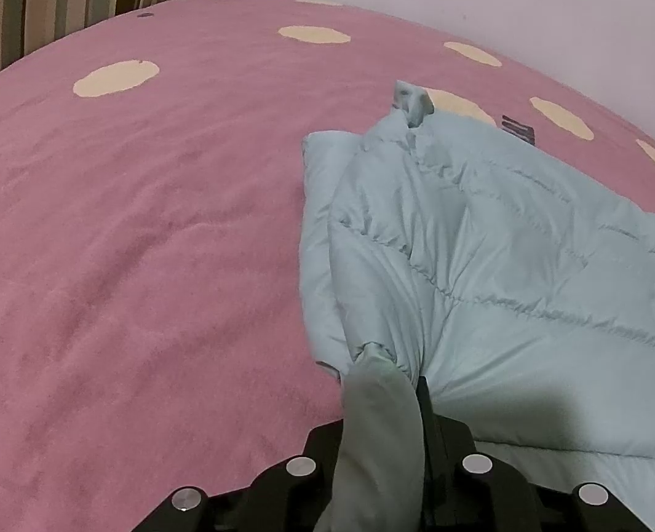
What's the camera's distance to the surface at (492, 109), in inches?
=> Approximately 15.7 in.
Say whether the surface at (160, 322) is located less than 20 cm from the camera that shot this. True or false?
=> True.
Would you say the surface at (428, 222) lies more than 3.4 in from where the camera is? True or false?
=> True.
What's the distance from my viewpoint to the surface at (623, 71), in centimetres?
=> Approximately 54.1 cm.
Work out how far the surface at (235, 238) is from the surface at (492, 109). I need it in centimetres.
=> Approximately 35.7 cm.
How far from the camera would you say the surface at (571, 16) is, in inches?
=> Approximately 21.1 in.
